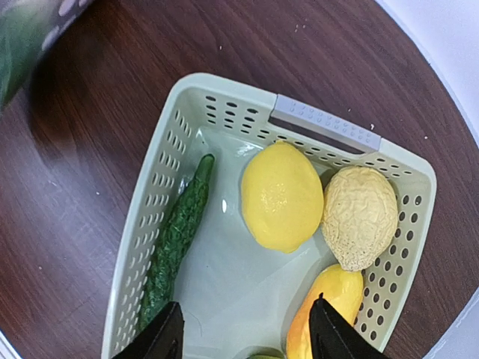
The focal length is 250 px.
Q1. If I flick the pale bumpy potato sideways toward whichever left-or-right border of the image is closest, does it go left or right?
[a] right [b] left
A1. [a]

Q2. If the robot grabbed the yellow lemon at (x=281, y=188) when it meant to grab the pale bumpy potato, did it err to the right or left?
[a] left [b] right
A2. [a]

